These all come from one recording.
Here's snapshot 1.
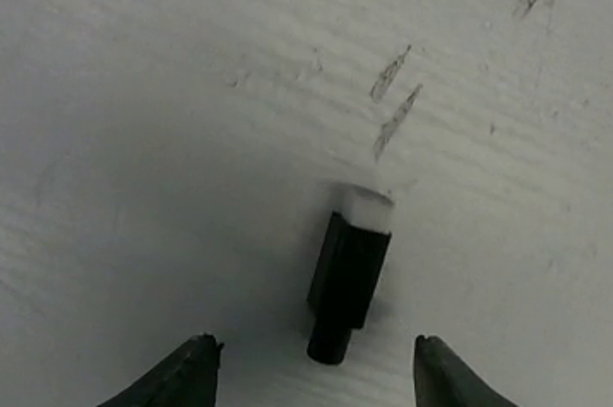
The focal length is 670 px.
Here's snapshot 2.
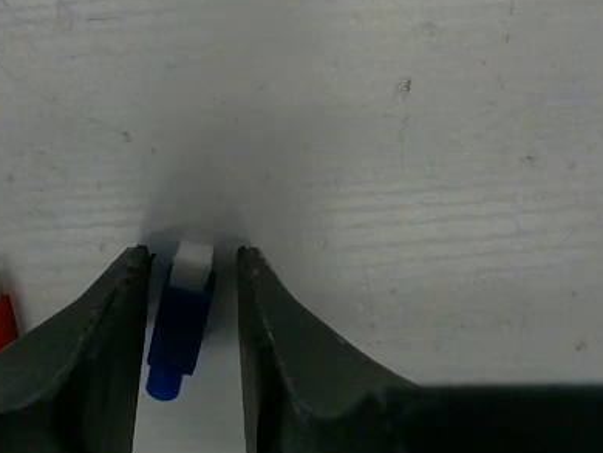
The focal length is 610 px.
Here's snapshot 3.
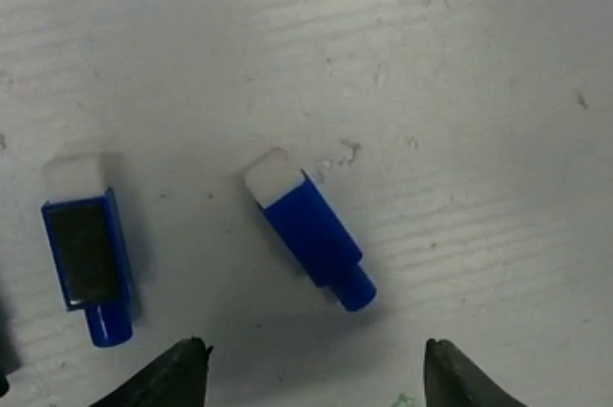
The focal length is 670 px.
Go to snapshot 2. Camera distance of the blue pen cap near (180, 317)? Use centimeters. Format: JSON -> {"result_cm": 14.2}
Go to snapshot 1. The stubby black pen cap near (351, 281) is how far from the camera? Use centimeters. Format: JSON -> {"result_cm": 14.7}
